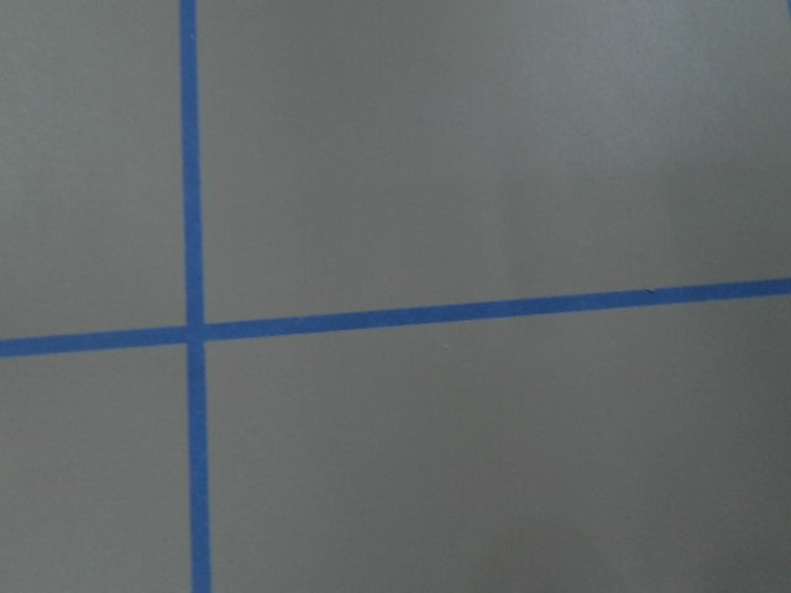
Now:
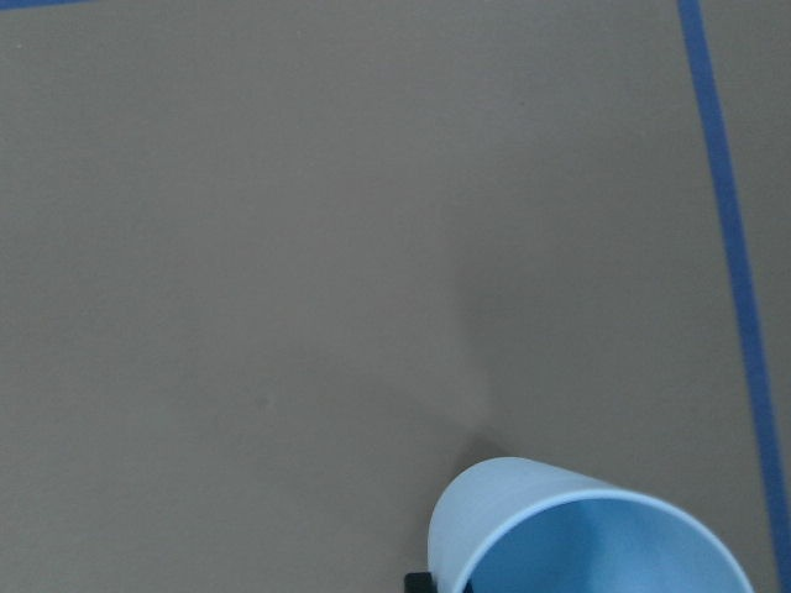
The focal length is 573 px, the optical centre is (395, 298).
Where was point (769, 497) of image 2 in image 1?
out of view
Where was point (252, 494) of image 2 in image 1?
out of view
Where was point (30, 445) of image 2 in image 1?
out of view
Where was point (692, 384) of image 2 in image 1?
out of view
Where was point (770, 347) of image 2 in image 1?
out of view
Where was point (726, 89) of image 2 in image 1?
out of view
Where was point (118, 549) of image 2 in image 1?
out of view
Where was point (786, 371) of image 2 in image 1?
out of view
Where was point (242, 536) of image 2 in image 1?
out of view
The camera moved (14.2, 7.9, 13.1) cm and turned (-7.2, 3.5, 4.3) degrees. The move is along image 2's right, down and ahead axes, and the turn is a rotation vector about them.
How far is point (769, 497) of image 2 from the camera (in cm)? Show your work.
In image 1: out of view, so can't triangulate
Estimated depth ~ 23.7 cm
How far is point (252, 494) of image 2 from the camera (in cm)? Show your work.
In image 1: out of view, so can't triangulate
Estimated depth ~ 21.2 cm
